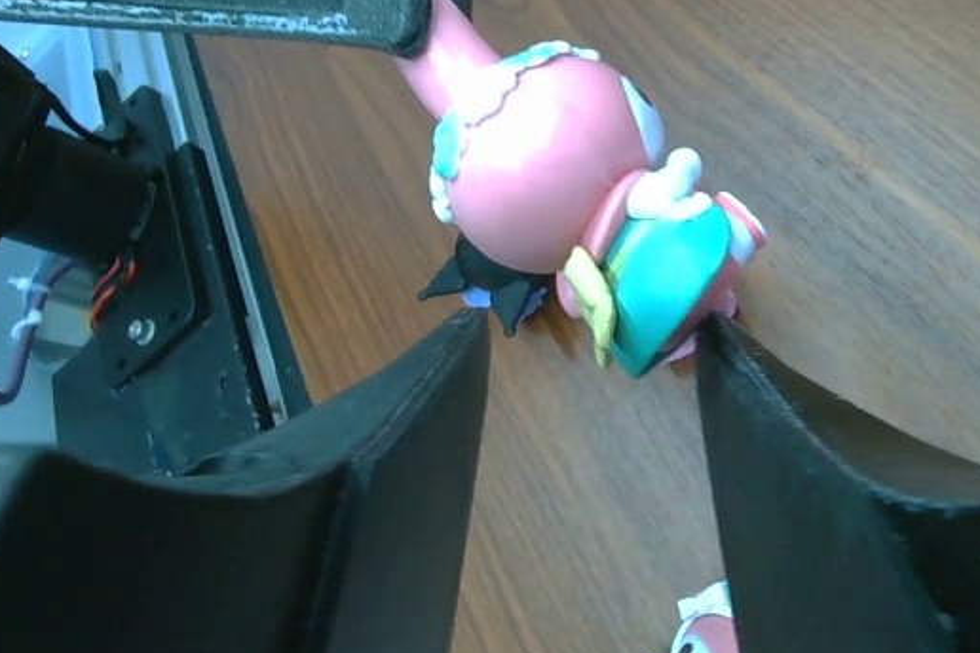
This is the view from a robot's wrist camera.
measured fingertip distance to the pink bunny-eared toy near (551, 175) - 4.4 cm.
